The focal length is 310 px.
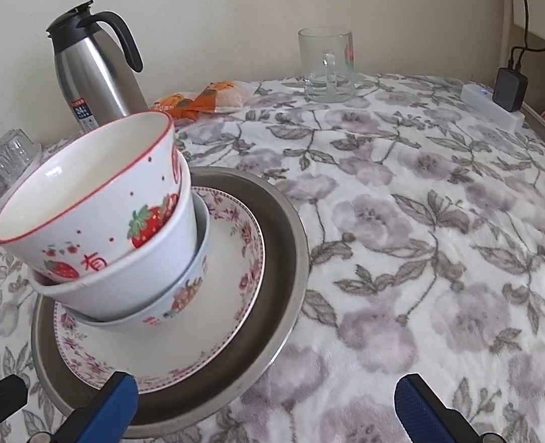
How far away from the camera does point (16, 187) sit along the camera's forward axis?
1.689 feet

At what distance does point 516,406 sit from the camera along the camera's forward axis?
0.146 metres

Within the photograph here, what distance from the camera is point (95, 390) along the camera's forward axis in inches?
5.95

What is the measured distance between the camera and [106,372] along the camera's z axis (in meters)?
0.175

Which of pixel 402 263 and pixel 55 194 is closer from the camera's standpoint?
pixel 55 194

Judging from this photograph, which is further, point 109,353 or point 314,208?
point 314,208

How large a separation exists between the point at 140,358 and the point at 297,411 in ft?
0.387

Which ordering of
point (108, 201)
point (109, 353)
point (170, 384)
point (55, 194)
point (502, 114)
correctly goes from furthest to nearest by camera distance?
point (502, 114) → point (109, 353) → point (55, 194) → point (170, 384) → point (108, 201)

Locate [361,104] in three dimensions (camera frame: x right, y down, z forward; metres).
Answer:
(0.136, -0.186, 0.449)

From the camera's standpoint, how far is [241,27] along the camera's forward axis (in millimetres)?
521

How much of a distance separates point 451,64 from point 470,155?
0.353 metres

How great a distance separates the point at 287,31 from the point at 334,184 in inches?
15.49

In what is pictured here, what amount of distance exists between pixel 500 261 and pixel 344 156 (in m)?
0.209

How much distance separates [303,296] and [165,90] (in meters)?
0.597

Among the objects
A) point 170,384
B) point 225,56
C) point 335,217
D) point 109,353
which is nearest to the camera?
point 170,384

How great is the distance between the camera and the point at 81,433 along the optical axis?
0.186 feet

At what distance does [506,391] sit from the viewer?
0.157 meters

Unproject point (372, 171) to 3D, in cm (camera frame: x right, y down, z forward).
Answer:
(11.2, -5.9, 33.6)

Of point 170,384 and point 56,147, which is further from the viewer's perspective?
point 56,147

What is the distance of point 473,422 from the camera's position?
14.8 cm

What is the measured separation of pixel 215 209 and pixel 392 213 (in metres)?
0.167

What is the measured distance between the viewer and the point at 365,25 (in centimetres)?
50.8

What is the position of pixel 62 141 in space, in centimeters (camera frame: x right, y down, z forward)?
(-50.4, -22.4, 62.3)
